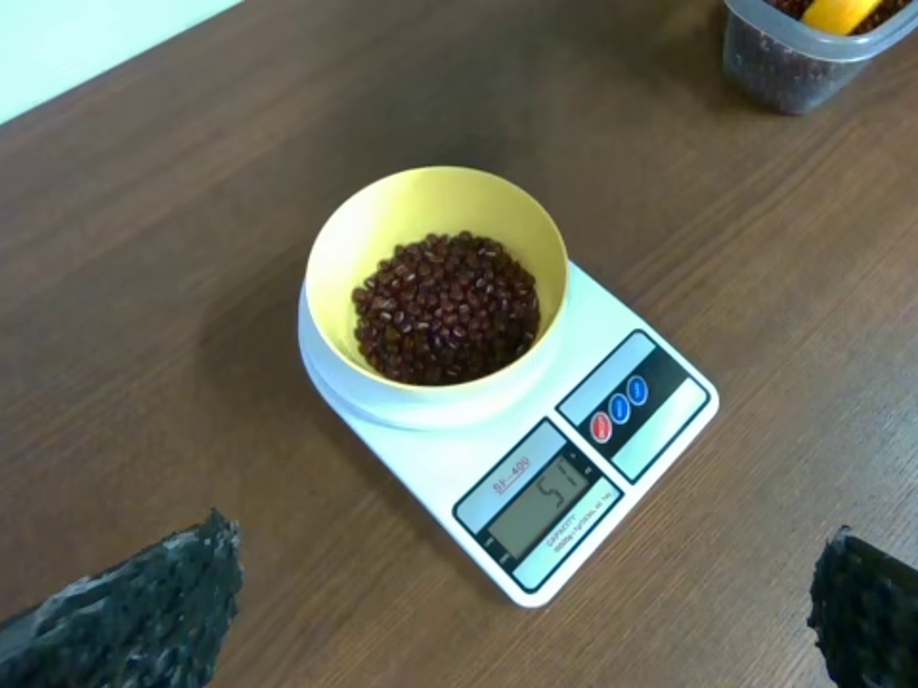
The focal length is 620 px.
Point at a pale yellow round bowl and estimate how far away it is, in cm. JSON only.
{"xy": [431, 199], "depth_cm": 32.1}
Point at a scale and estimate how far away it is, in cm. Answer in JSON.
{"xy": [532, 478], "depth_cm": 30.9}
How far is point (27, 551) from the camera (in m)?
0.305
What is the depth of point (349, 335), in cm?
30.7
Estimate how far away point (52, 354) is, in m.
0.353
